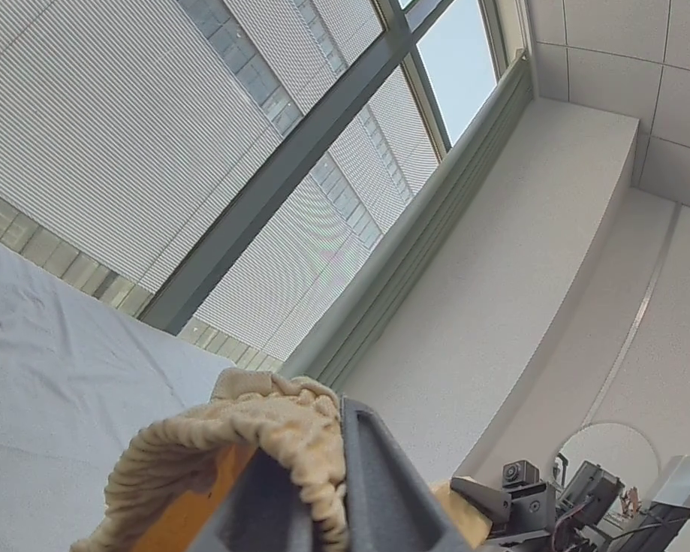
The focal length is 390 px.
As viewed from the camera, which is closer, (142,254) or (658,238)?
(142,254)

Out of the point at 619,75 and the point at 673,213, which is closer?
the point at 619,75

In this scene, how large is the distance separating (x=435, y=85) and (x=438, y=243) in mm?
915

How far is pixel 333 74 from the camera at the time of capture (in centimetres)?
152.6

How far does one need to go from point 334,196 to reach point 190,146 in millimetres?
712

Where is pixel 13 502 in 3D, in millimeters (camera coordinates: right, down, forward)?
(-365, 280, 330)

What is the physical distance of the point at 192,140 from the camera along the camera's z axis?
1.233 m

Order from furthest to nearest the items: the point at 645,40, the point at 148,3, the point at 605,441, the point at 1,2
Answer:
the point at 605,441 > the point at 645,40 > the point at 148,3 > the point at 1,2

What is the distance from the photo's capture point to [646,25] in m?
1.490

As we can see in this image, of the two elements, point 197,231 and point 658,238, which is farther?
point 658,238

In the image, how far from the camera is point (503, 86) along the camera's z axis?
2.191 m

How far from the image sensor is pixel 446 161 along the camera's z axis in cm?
209.8

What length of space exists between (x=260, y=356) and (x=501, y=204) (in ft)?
5.430

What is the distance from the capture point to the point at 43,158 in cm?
90.6

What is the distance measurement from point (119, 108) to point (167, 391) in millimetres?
841

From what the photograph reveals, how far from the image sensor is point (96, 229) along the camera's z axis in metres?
1.127

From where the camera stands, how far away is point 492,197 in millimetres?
2345

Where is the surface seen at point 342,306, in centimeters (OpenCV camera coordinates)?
(-1.0, 15.2, 193.4)

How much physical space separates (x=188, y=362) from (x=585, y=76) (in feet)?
8.881

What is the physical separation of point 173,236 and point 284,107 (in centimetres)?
67.0

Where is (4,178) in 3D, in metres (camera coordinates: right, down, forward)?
(-0.968, -0.237, 0.845)

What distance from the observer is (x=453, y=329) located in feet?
6.910

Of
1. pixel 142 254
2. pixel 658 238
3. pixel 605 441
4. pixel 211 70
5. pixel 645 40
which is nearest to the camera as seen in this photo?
pixel 211 70
